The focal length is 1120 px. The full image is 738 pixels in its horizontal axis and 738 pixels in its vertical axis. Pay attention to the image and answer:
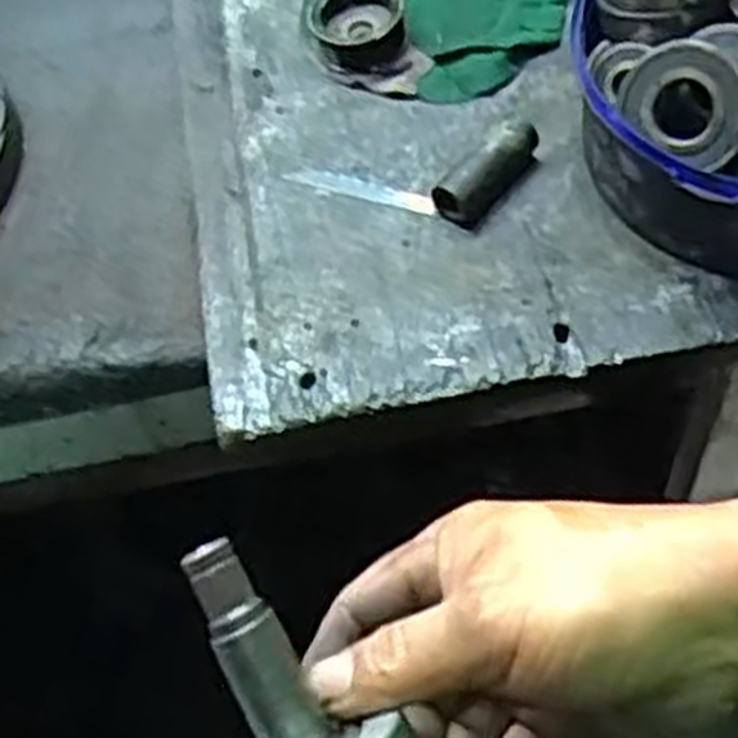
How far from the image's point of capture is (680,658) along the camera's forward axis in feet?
1.03

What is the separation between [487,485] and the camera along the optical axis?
1119 millimetres

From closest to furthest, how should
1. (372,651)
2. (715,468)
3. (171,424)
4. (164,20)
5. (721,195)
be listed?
1. (372,651)
2. (721,195)
3. (171,424)
4. (164,20)
5. (715,468)

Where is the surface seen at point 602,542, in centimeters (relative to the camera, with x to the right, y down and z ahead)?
(6.6, 4.9, 31.5)

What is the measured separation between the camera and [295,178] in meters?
0.67

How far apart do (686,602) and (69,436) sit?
18.41 inches

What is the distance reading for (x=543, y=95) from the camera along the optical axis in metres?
0.70

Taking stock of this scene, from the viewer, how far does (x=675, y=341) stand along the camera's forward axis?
0.58 m

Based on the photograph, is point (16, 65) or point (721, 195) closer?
point (721, 195)

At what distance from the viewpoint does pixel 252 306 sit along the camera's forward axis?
24.65 inches

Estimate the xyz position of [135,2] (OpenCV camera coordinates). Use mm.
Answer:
(-167, -263, 799)

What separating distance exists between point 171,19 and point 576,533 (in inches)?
22.67

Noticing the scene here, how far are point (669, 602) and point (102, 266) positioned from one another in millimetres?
460

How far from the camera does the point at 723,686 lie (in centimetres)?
32.1

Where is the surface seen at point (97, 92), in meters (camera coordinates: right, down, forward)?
(-0.183, -0.187, 0.758)

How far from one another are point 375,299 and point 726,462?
0.42 metres

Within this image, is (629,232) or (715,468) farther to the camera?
(715,468)

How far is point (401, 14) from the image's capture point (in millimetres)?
707

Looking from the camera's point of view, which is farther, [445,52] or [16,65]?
[16,65]

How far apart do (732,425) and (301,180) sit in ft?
1.33

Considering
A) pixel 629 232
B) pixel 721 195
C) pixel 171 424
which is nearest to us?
pixel 721 195

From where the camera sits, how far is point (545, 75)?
70.3cm

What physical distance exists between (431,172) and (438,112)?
47 millimetres
